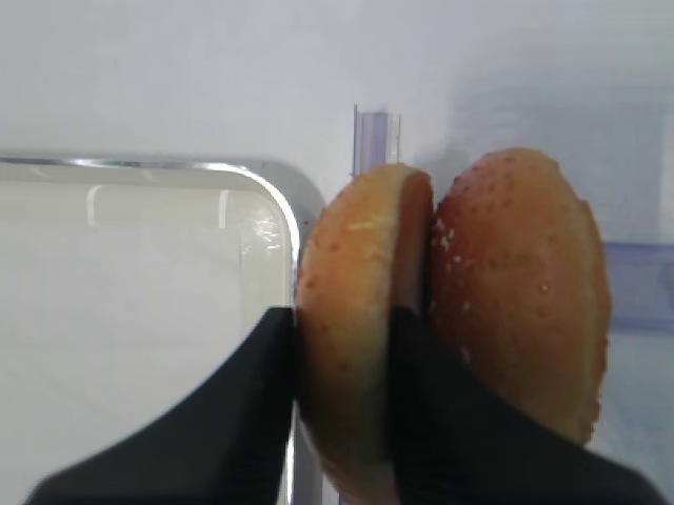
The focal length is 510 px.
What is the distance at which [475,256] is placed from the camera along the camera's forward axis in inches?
4.90

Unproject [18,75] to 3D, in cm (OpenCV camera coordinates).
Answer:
(-14.4, -7.2, 23.1)

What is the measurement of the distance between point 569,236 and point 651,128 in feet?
0.339

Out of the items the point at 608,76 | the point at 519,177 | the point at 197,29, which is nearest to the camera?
the point at 519,177

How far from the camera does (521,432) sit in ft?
0.226

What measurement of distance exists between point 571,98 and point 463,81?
4.0 centimetres

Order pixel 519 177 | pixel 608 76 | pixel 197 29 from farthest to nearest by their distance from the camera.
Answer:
pixel 197 29, pixel 608 76, pixel 519 177

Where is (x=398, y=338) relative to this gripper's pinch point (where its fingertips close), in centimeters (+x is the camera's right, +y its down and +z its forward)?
(1.2, -0.5, -2.1)

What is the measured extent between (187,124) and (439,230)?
0.131 meters

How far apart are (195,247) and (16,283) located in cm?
9.0

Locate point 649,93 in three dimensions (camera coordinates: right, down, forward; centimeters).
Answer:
(11.1, -5.2, 18.7)

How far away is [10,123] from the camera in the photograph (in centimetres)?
23.4

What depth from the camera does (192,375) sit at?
23.2 cm

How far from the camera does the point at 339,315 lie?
10.2 centimetres

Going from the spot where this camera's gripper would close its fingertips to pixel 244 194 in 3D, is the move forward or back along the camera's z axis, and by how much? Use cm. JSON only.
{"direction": "forward", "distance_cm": 9.5}

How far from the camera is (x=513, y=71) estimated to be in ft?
0.639

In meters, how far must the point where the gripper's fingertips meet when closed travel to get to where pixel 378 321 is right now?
0.024

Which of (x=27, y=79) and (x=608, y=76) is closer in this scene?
(x=608, y=76)

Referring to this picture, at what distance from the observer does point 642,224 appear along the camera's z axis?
192 mm

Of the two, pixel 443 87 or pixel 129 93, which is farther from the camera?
pixel 129 93

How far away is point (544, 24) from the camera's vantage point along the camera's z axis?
0.627 ft

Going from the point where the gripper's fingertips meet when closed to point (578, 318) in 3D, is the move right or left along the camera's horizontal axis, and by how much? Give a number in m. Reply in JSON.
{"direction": "right", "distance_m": 0.052}

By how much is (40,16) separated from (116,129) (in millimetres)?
60

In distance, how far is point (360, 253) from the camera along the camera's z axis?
0.105m

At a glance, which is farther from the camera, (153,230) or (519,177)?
(153,230)

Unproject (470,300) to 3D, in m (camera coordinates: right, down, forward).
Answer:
(0.031, 0.015, 0.123)
